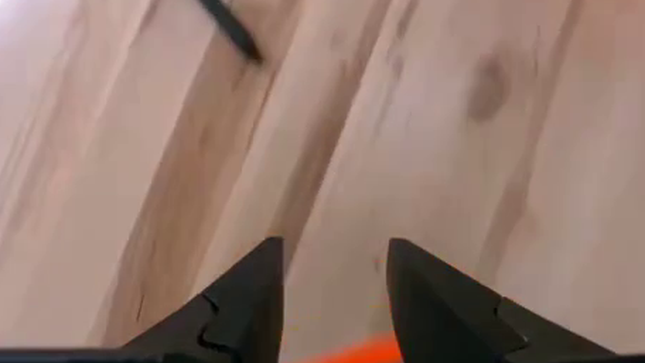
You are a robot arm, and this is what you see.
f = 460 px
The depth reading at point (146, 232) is twenty-five centimetres.
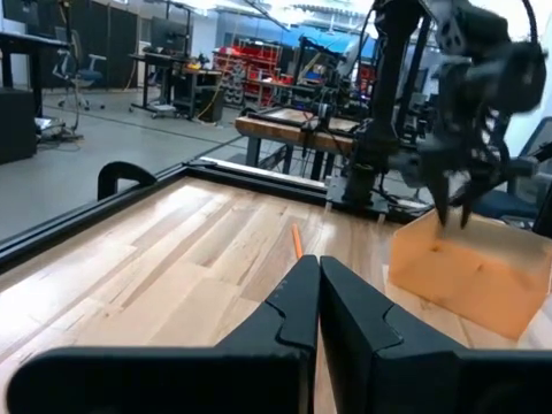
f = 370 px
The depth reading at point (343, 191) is eighty centimetres.
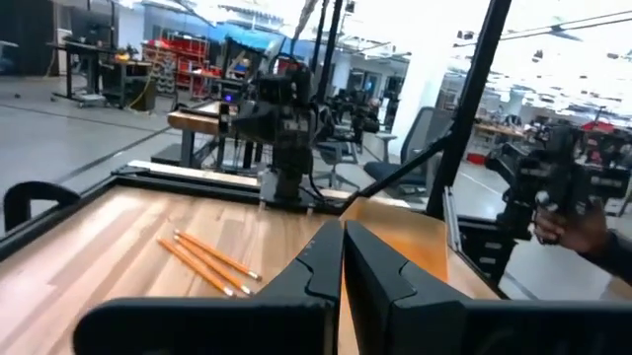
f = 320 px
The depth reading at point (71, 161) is two hundred seventy-nine centimetres.
